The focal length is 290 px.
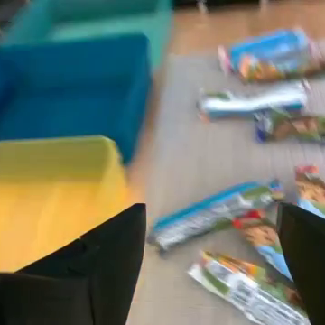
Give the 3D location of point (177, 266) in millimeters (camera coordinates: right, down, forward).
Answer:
(14, 96, 268)

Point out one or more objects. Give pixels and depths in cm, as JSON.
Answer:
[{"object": "blue-white bar", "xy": [215, 212], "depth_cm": 26.8}]

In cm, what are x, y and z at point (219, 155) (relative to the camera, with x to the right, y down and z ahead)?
(6.5, -0.8, 33.4)

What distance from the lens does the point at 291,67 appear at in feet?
1.21

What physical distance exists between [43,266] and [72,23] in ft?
2.08

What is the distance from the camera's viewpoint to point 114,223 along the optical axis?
3.33 inches

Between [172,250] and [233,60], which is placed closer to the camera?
[172,250]

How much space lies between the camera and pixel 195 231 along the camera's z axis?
0.882ft

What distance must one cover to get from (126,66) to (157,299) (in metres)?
0.32

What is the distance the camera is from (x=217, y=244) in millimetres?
273

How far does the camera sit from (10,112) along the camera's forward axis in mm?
466

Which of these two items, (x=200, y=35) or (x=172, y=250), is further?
(x=200, y=35)

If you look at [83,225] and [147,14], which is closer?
[83,225]

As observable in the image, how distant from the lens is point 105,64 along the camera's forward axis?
17.46 inches

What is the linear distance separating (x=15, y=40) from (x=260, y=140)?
42.8 centimetres

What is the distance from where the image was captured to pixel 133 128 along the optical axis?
35.5cm

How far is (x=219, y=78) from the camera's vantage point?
414 mm

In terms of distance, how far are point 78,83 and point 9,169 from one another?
188 mm
